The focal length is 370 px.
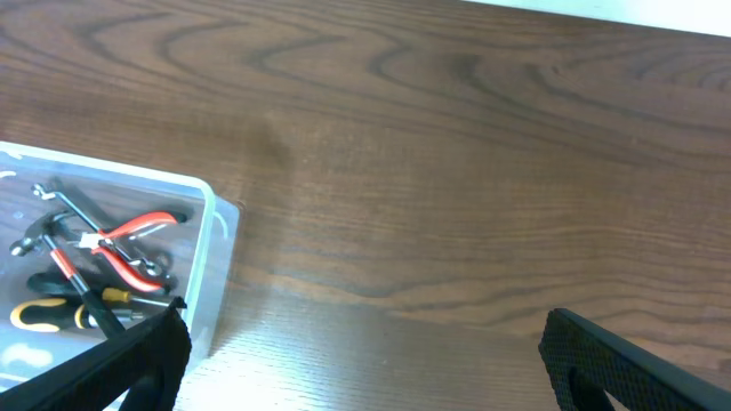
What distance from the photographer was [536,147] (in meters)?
0.39

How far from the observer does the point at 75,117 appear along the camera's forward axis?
41.0 cm

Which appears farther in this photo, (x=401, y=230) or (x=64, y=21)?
(x=64, y=21)

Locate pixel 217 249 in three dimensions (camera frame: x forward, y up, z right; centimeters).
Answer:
(35.6, -4.4, -13.9)

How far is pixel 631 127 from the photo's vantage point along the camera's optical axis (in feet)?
1.28

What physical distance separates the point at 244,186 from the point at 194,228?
0.07 metres

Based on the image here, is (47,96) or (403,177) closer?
(403,177)

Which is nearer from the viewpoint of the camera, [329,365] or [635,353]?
[635,353]

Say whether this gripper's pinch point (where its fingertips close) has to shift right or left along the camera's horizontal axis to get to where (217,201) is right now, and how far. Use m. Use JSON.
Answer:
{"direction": "left", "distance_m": 0.137}

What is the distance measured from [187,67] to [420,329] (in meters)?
0.38

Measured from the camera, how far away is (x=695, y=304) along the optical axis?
1.188 feet

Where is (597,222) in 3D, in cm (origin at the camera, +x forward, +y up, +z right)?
(37.6, -1.9, 24.1)

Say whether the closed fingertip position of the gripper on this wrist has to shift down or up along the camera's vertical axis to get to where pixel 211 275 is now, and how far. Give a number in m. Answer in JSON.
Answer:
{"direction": "down", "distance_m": 0.032}

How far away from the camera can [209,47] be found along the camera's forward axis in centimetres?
41.7

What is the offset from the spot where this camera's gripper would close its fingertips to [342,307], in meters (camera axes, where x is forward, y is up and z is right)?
(0.278, -0.069, -0.020)

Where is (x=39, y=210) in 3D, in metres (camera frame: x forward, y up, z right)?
(0.394, -0.007, -0.346)

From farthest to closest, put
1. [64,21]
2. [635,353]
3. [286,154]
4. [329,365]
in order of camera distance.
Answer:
[64,21] > [286,154] > [329,365] > [635,353]

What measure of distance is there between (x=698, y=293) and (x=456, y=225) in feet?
0.81

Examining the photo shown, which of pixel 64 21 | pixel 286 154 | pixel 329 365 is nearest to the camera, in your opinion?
pixel 329 365

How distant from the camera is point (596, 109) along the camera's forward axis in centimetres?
39.3

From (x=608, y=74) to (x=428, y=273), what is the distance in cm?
29.0

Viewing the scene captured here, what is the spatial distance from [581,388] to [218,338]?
0.36 meters

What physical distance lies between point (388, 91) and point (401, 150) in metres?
0.07

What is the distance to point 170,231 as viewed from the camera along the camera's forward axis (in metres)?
0.39

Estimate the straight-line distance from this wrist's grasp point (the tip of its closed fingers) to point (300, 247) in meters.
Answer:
0.29

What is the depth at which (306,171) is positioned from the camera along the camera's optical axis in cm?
39.3

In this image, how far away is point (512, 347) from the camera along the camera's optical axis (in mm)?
362
